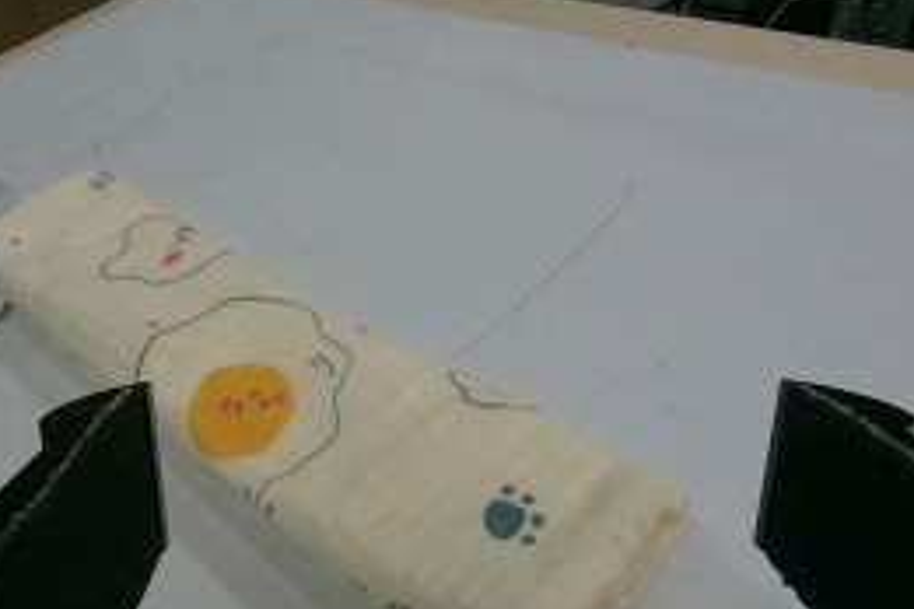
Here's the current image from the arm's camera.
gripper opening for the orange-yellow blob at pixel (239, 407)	3.2 cm
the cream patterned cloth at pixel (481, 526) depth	17.8 cm
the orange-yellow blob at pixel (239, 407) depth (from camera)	22.4 cm
